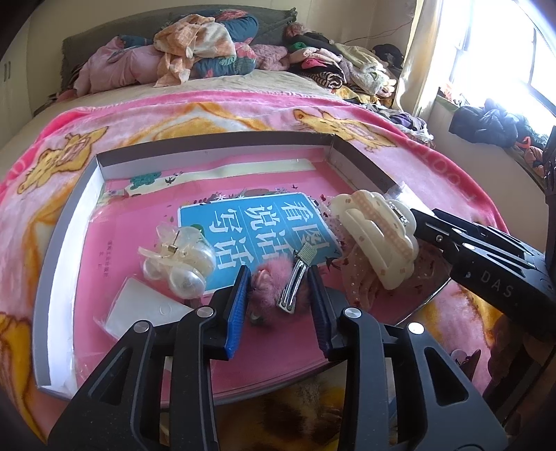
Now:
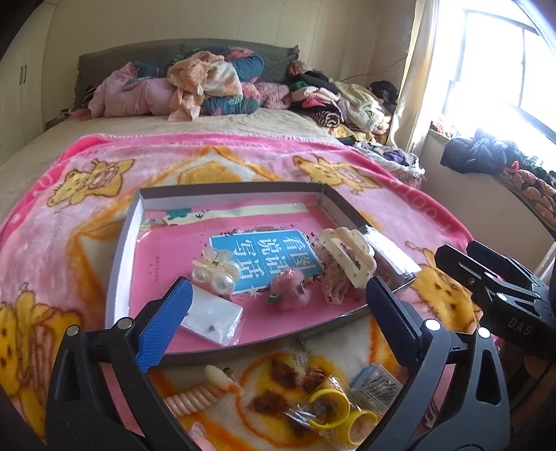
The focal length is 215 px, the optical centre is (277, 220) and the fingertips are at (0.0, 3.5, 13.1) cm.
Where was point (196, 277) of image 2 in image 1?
[148, 272]
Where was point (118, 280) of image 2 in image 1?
[53, 280]
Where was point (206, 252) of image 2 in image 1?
[163, 232]
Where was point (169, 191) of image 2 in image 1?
[134, 153]
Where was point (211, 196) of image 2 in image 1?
[187, 154]
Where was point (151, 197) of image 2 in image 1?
[113, 163]
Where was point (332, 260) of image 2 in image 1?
[353, 241]
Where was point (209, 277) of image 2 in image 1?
[165, 272]
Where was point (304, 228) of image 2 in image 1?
[311, 191]
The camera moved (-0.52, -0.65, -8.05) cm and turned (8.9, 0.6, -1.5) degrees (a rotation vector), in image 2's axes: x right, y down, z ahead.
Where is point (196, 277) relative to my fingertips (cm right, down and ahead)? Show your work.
Match in image 1: (148, 272)
Lens distortion: too large to triangulate
Depth by eye ≈ 18.3 cm
Right of the camera ≈ -7.5 cm
Down from the camera ≈ 5.2 cm
From the fingertips = (right, down, depth) − fingertips = (-7.5, 5.2, 18.3) − (0.0, 3.5, 13.1) = (-7.5, 1.7, 5.2) cm
Would closing now pinch that exact spot? no
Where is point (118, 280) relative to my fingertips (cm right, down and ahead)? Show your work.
Match in image 1: (53, 280)
Lens distortion: too large to triangulate
Depth by eye ≈ 14.8 cm
Right of the camera ≈ -14.2 cm
Down from the camera ≈ 5.3 cm
From the fingertips = (right, down, depth) − fingertips = (-14.2, 5.3, 14.8) − (0.0, 3.5, 13.1) = (-14.2, 1.8, 1.7) cm
Would closing now pinch that exact spot? no
